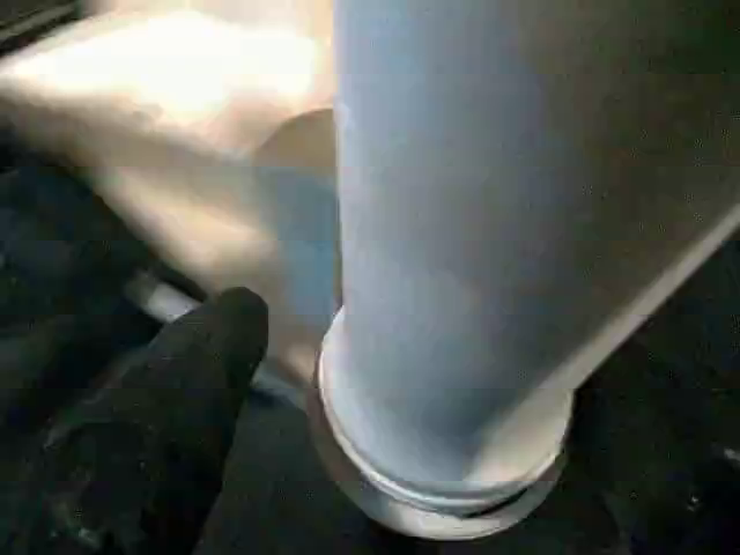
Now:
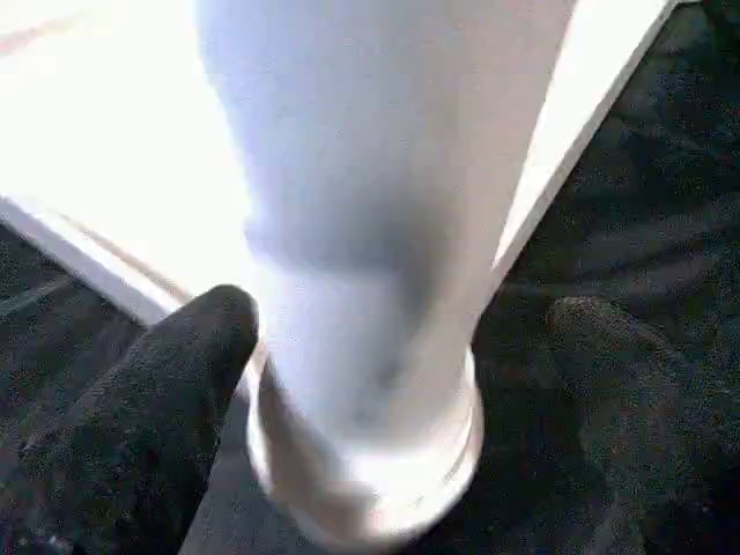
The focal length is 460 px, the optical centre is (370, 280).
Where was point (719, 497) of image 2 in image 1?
on the gripper
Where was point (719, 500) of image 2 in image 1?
on the gripper
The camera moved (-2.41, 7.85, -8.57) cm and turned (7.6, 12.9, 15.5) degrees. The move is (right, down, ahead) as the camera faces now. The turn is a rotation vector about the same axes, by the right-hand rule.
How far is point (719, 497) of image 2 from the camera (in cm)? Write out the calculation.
Same point in image 1: it moves with the camera, so can't triangulate
Depth by eye ≈ 5.8 cm
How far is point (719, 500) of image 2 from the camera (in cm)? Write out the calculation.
Same point in image 1: it moves with the camera, so can't triangulate
Depth by eye ≈ 5.8 cm
